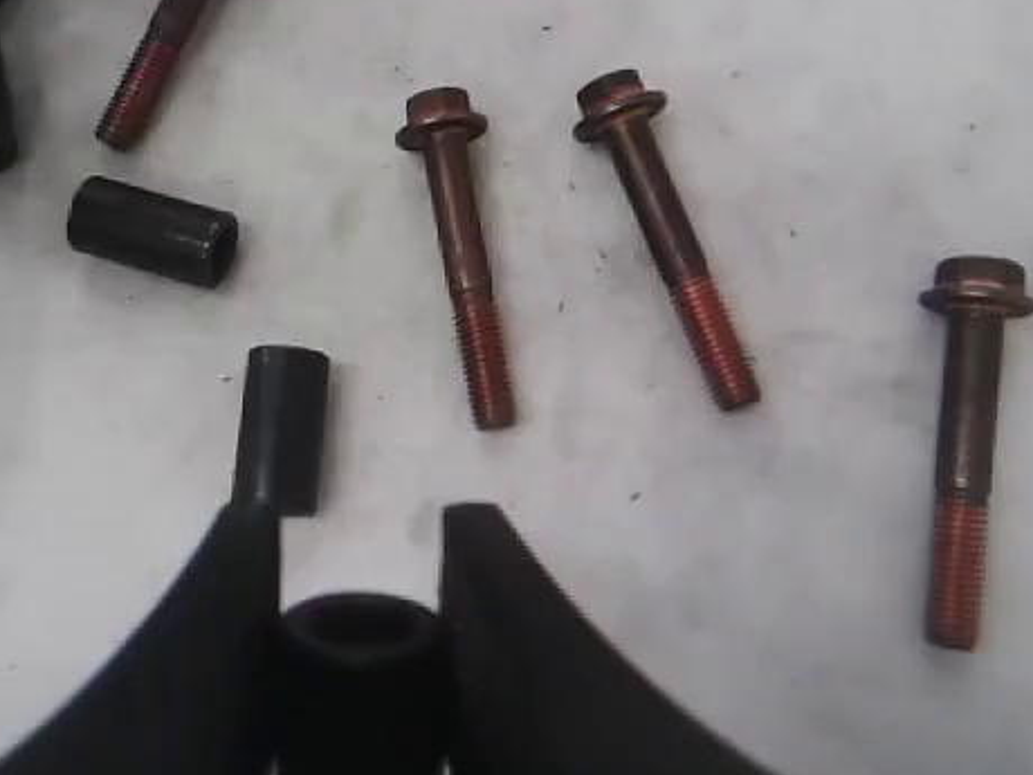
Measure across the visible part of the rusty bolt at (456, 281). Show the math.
Real size ≈ 6.3 cm
Edge pixels: (437, 91), (467, 386)
Apparent size = sqrt((467 - 437)^2 + (386 - 91)^2) = 297 px
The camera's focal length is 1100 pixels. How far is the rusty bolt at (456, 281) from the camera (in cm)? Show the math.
Depth = focal length * real size / apparent size = 1100 * 6.3 / 297 = 23.3 cm
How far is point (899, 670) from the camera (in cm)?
21.1
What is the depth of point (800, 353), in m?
0.228
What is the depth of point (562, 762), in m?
0.072
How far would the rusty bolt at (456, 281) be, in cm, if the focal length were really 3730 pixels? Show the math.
Depth = focal length * real size / apparent size = 3730 * 6.3 / 297 = 79.1 cm
